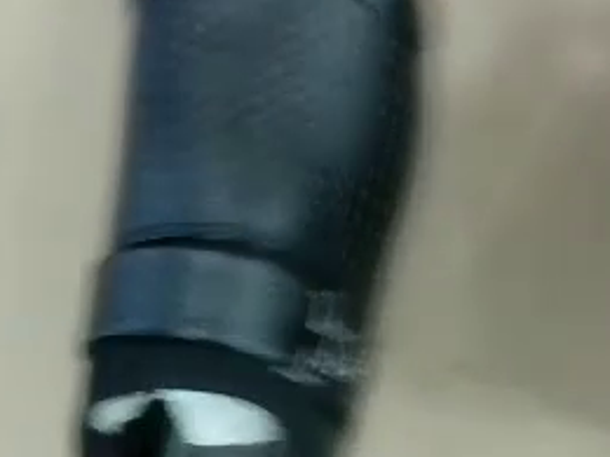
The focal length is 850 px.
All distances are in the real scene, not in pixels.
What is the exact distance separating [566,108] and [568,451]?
12.2 cm

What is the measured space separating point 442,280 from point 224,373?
10.8 centimetres

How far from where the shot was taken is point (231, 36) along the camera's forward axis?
213 mm

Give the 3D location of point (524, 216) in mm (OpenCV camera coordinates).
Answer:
(71, -4, 268)

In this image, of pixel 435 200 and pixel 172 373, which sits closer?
pixel 172 373

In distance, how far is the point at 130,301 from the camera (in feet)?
0.657

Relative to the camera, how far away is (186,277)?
7.79 inches

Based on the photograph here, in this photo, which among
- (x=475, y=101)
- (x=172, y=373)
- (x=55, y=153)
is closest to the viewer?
(x=172, y=373)

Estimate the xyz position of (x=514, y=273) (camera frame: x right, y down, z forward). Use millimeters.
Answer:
(69, 14, 275)

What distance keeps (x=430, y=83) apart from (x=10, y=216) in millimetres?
152

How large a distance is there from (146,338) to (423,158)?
0.114 metres

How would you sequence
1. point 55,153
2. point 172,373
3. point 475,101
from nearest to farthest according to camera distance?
point 172,373, point 475,101, point 55,153

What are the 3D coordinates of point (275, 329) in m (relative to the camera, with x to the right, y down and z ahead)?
(-0.007, 0.024, 0.199)

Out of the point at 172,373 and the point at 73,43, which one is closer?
the point at 172,373

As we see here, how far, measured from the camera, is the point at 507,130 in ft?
0.856

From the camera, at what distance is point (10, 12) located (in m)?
0.267

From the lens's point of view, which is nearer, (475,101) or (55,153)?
(475,101)

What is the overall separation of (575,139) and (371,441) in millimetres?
128

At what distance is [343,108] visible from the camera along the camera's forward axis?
21.5 centimetres

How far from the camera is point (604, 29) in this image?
0.812ft

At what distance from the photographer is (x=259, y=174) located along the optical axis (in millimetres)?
208

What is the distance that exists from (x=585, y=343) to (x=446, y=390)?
2.00 inches

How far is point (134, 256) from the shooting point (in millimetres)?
205
